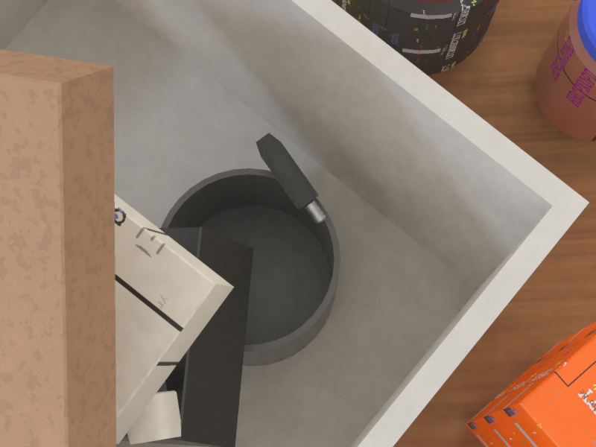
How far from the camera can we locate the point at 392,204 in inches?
26.92

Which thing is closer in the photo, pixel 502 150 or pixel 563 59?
pixel 502 150

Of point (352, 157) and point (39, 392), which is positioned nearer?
point (39, 392)

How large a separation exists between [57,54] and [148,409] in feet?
0.878

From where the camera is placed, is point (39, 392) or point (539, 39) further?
point (539, 39)

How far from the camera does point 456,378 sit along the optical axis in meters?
0.708

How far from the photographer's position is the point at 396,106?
21.11 inches

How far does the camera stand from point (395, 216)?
0.703 m

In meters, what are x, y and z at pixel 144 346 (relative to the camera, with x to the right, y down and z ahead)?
(-0.059, 0.047, 0.517)

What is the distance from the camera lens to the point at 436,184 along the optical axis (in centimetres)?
59.2

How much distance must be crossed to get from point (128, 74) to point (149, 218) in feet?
0.266

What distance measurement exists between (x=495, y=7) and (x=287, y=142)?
0.433 feet

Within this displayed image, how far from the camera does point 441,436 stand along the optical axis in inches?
27.65

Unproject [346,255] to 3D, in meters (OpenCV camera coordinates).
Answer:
(0.026, 0.017, 0.718)

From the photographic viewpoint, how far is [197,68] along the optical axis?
738mm

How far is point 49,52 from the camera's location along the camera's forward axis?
739 millimetres

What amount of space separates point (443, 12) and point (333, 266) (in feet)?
0.430
